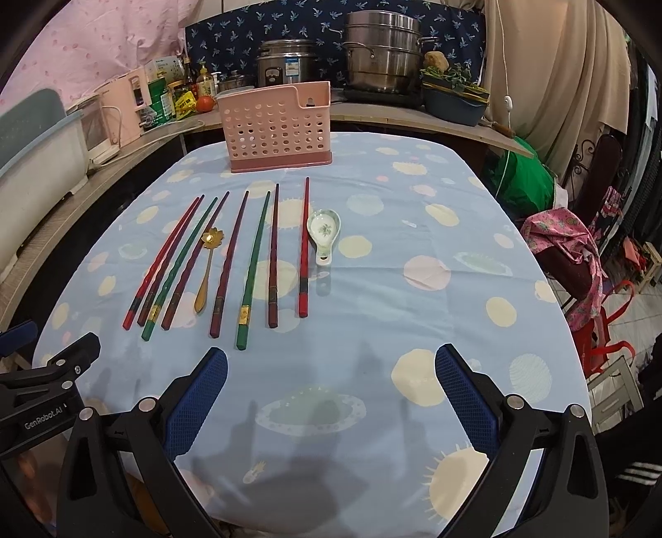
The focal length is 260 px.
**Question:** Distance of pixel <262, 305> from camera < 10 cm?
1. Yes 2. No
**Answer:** 2

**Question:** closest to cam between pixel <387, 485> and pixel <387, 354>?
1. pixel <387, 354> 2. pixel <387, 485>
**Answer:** 2

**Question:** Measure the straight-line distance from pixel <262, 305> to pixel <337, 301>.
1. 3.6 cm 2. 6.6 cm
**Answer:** 2

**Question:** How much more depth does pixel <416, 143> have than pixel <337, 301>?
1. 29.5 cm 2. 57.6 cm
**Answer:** 1

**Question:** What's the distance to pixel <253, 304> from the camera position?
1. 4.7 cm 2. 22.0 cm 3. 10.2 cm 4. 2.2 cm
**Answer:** 2

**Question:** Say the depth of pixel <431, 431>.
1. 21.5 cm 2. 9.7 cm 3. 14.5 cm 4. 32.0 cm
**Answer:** 3

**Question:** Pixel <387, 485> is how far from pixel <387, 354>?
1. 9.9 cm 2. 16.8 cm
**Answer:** 1

